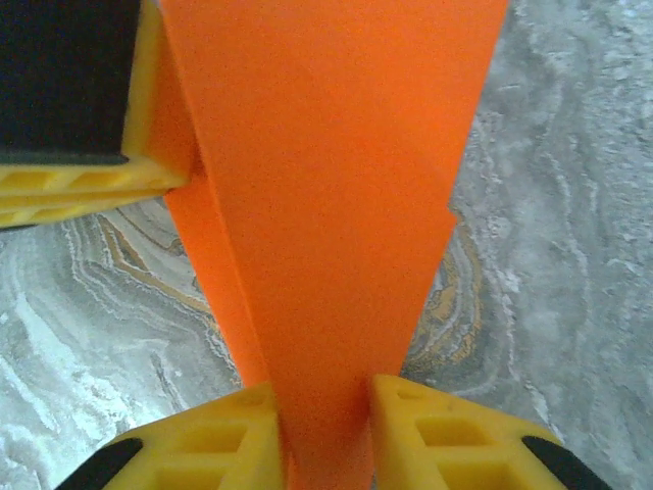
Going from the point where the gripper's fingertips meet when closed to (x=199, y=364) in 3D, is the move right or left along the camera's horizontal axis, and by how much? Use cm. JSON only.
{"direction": "left", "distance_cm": 3.6}

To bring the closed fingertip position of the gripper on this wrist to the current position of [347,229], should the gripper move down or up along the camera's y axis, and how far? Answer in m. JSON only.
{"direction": "up", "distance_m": 0.039}

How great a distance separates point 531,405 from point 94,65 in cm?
12.4

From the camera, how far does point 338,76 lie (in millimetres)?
99

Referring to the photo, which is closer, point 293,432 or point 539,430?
point 539,430

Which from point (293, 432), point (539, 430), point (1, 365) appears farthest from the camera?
point (1, 365)

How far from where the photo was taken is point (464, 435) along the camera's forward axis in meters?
0.071

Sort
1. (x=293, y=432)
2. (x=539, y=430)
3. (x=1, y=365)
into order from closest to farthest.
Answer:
(x=539, y=430)
(x=293, y=432)
(x=1, y=365)

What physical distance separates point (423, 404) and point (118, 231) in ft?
0.309

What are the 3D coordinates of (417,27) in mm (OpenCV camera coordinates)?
(24, -58, 105)

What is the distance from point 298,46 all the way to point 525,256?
82 mm

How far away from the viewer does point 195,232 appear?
0.349ft

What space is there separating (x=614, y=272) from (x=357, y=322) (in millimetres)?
74

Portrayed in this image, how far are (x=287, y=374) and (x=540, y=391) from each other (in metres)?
0.069

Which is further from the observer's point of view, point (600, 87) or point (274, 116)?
point (600, 87)

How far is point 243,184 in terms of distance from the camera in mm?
90

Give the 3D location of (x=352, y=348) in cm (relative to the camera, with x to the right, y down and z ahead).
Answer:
(0.6, 2.4, 9.4)

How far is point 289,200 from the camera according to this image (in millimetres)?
93

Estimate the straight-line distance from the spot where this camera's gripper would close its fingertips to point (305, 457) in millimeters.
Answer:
15

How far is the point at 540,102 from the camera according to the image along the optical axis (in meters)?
0.114

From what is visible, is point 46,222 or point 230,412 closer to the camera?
point 230,412

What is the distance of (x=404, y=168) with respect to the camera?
101 mm

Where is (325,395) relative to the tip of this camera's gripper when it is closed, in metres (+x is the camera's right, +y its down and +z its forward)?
(-0.001, -0.001, -0.002)

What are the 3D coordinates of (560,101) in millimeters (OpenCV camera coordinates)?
(67, -42, 114)

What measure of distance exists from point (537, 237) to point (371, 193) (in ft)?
0.164

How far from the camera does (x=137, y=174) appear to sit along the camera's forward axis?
0.271 ft

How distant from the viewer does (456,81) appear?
4.26 inches
